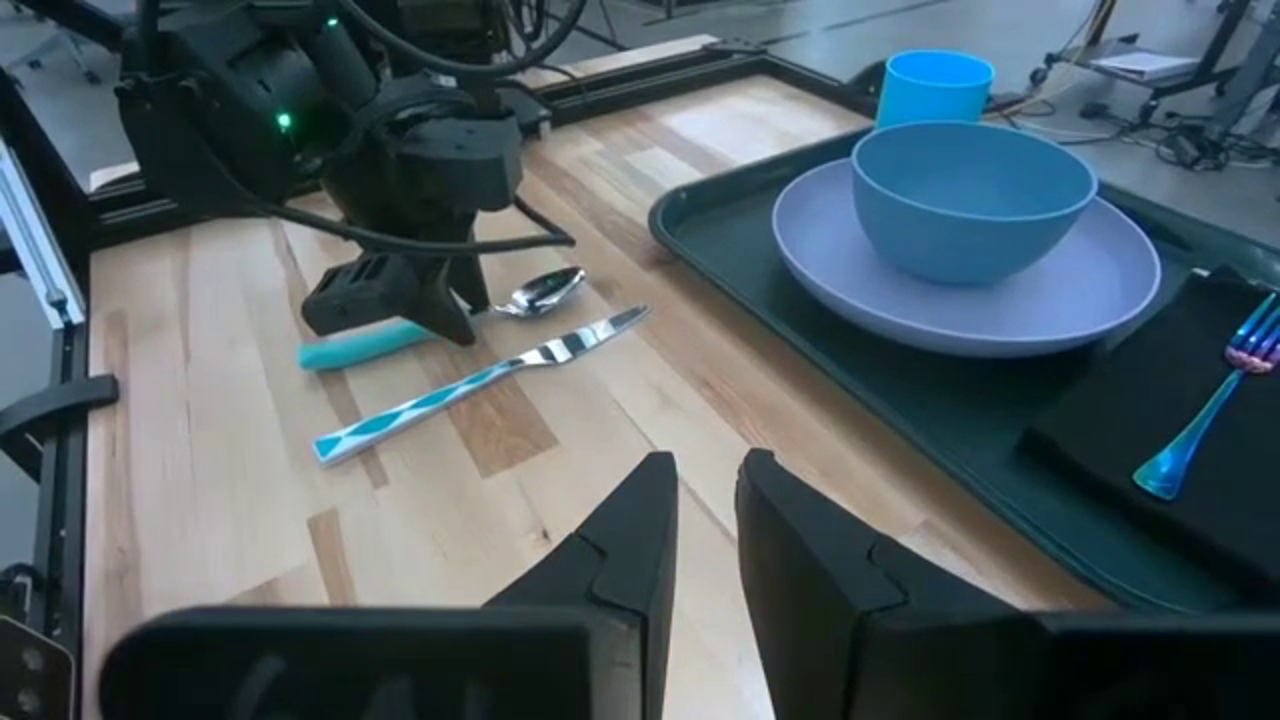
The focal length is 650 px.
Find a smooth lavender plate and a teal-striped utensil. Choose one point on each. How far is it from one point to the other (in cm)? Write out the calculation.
Smooth lavender plate: at (1051, 309), depth ~ 41.5 cm
Teal-striped utensil: at (335, 447), depth ~ 35.8 cm
Difference across the image ~ 44.1 cm
Depth difference = 41.5 - 35.8 = 5.7 cm
Straight-line distance = sqrt(difference across the image**2 + depth difference**2) = sqrt(44.1**2 + 5.7**2) = 44.5 cm
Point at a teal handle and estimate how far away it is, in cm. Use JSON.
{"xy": [335, 353], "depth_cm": 41.3}
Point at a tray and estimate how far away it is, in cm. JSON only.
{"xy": [989, 397], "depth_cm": 38.0}
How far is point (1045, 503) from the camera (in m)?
0.323
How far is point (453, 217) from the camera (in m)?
0.376
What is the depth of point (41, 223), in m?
0.466
